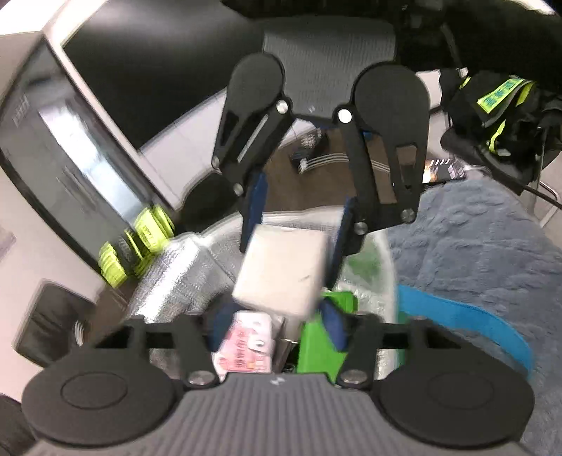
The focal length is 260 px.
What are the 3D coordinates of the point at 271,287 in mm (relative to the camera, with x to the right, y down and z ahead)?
(-3, 25, 128)

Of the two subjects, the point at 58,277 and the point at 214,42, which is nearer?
the point at 214,42

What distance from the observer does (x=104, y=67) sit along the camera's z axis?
4.416 feet

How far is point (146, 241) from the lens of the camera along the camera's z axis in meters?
0.734

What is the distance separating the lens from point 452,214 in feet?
0.960

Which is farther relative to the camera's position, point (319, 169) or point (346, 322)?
point (319, 169)

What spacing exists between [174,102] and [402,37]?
1.966 metres

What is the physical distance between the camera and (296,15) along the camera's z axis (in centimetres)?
9.6

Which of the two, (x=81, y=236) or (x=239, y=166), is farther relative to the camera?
(x=81, y=236)

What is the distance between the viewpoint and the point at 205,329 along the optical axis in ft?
0.308

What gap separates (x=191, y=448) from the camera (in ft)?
0.115

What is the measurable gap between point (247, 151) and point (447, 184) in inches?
13.16

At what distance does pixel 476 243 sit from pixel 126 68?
216.3cm

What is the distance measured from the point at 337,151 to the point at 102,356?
62.1cm

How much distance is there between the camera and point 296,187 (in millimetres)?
574

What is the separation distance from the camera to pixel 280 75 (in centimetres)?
11.8

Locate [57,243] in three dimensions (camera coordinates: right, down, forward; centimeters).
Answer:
(-251.6, 8.0, 220.0)

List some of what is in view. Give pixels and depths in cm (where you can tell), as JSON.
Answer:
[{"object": "grey-blue blanket", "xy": [474, 245], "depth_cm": 24.8}, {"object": "brown table", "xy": [316, 175], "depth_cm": 57.2}, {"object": "bag", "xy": [183, 266]}, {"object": "charger", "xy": [281, 270], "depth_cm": 13.1}, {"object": "pink packet", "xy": [245, 344]}, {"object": "green box", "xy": [316, 347]}]
